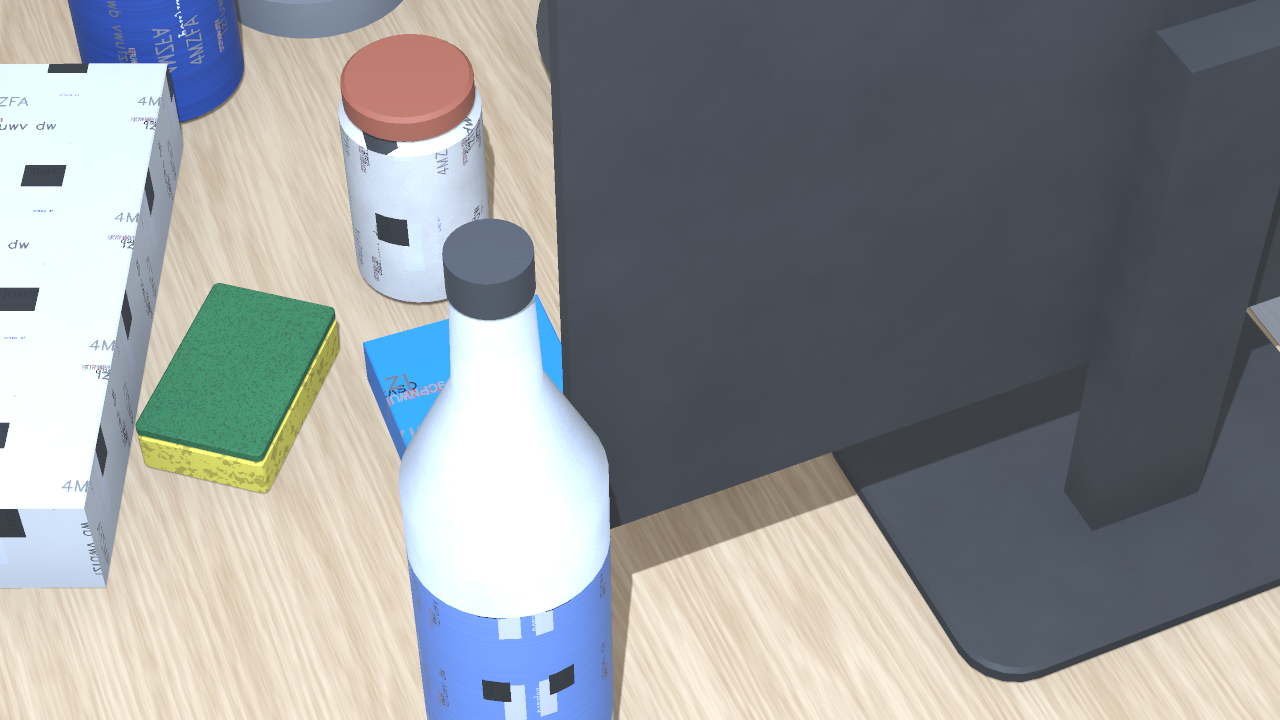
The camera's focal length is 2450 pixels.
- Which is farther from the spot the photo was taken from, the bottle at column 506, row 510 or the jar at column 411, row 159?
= jar
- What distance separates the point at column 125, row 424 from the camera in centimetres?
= 112.4
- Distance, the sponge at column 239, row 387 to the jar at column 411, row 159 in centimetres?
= 13.1
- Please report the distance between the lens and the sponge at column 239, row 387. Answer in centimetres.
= 112.2
